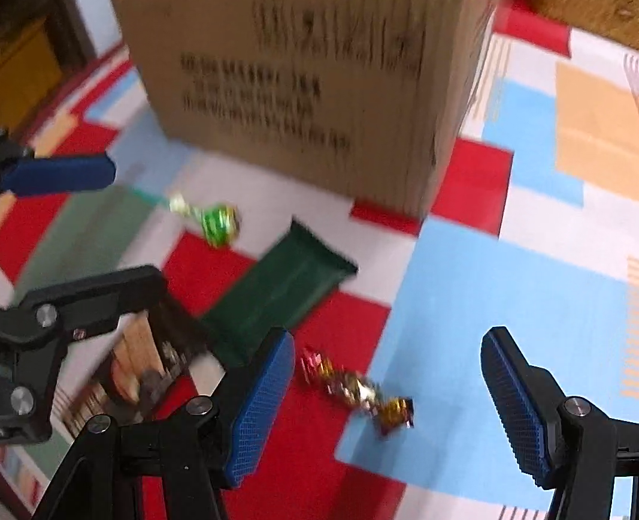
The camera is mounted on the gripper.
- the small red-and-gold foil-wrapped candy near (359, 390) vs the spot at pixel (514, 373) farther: The small red-and-gold foil-wrapped candy near (359, 390).
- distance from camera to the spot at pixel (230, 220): 22.3 centimeters.
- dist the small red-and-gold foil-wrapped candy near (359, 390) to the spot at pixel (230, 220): 12.5 centimeters.
